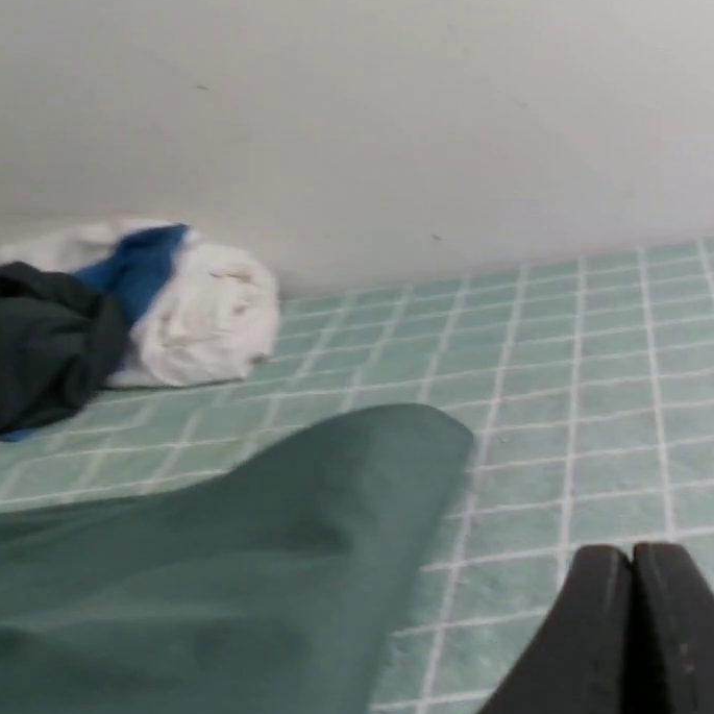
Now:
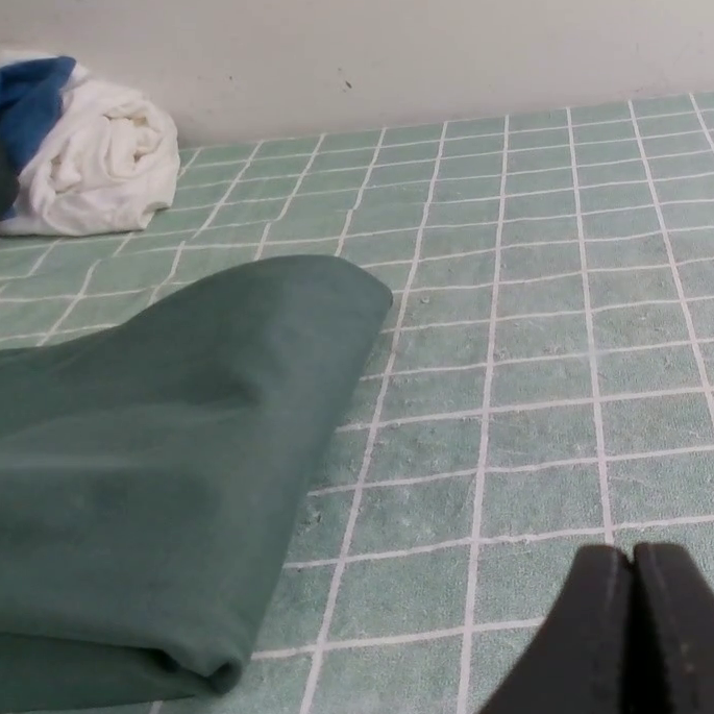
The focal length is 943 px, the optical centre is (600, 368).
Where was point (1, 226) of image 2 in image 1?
[113, 379]
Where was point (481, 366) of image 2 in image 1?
[558, 503]
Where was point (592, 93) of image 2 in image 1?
[662, 234]
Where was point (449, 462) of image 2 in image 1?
[527, 600]
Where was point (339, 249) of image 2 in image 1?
[424, 393]
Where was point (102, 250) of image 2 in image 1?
[204, 400]
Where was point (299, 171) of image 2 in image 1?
[389, 319]
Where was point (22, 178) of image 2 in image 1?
[133, 334]
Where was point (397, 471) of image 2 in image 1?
[477, 610]
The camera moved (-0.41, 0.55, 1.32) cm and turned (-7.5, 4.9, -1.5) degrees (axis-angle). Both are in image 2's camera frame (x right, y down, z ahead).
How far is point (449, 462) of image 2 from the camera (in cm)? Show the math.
Match in image 1: (527, 600)
Lens distortion: small
Corrected for the turn = (527, 600) rotated by (7.5, -4.9, 1.5) degrees = (443, 471)
Shift in y = 471 - 462 = 9 px, too small to triangulate
Depth by eye ≈ 38.7 cm
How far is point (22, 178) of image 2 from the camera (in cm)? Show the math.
Match in image 1: (133, 334)
Lens distortion: small
Corrected for the turn = (133, 334) rotated by (7.5, -4.9, 1.5) degrees = (23, 190)
Shift in y = 190 - 178 = 12 px
Pixels from centre = 190 - 368 = -178 px
Depth = (focal length * move down - pixels from centre * move ahead) / shift = (943 * 0.55 - (-178) * 1.32) / 12 = (518.65 - (-234.96)) / 12 = 753.61 / 12 = 62.8 cm
